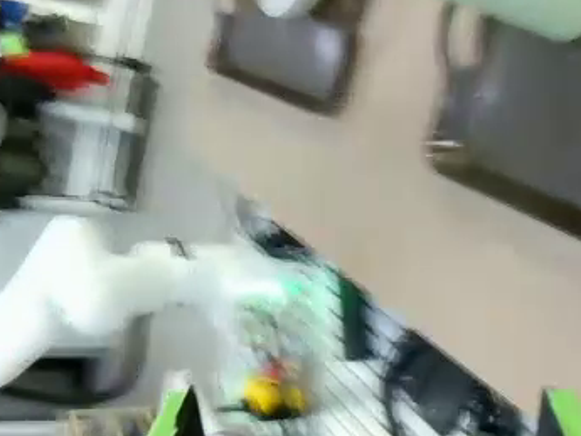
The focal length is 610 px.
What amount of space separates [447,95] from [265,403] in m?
0.642

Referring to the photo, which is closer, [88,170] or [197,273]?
[197,273]

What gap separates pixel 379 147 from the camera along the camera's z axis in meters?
0.661

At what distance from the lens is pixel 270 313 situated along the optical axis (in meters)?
1.070

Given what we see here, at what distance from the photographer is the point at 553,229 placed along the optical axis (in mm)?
462

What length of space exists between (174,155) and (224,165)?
3.228 meters

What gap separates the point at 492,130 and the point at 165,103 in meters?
4.041

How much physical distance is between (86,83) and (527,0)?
475.7 cm

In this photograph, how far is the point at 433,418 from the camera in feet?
2.425

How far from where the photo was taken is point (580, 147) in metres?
0.441

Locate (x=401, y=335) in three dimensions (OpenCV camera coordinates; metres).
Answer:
(0.150, 0.160, 0.811)

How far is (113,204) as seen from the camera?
4922 mm

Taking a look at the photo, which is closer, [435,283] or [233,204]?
[435,283]

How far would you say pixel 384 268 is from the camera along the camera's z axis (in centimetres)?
64.4

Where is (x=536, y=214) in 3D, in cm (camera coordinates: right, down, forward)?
(19.1, -0.4, 45.0)

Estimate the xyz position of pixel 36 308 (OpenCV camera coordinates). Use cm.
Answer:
(-38.1, 13.1, 85.6)

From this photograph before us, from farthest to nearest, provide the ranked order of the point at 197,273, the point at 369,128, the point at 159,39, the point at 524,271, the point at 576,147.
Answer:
the point at 159,39 > the point at 197,273 > the point at 369,128 > the point at 524,271 > the point at 576,147

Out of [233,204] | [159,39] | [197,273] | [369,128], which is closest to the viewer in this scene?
[369,128]

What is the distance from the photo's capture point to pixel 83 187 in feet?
16.087

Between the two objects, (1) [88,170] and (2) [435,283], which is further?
(1) [88,170]

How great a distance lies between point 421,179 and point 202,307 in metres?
0.566

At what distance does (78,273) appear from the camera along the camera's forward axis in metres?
0.869
